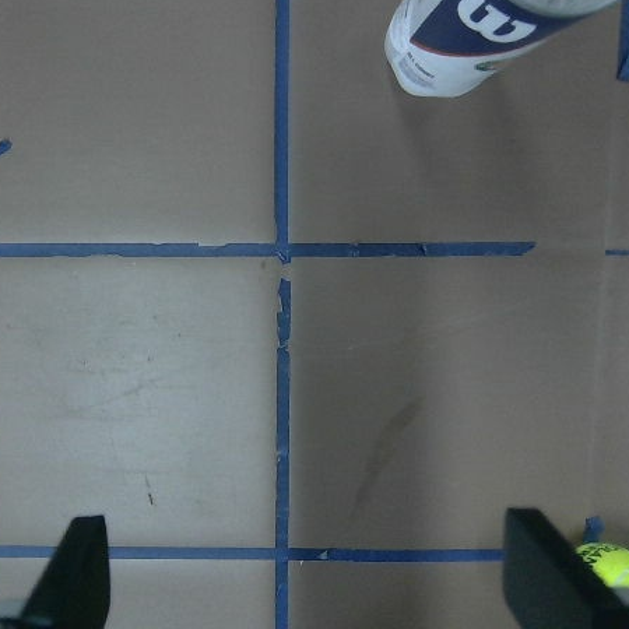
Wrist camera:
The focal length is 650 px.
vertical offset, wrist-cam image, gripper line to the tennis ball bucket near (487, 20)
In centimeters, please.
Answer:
up: 16.6
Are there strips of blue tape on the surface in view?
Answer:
Yes, strips of blue tape are on the surface.
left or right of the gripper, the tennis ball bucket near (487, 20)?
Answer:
right
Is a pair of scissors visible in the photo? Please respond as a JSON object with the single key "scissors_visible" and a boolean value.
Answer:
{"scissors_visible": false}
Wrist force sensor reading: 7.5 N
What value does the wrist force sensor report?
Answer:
7.5 N
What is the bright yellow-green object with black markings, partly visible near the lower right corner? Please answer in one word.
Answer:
Ball
